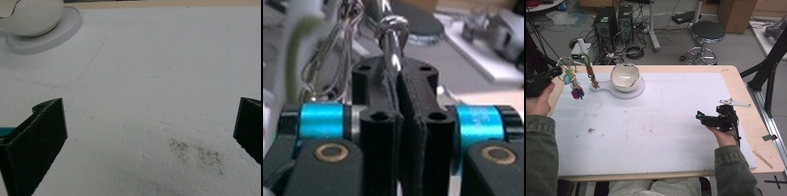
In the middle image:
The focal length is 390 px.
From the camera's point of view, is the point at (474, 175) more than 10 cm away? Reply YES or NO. NO
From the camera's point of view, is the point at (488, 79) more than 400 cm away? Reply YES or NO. NO
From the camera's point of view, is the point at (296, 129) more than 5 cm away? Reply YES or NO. YES
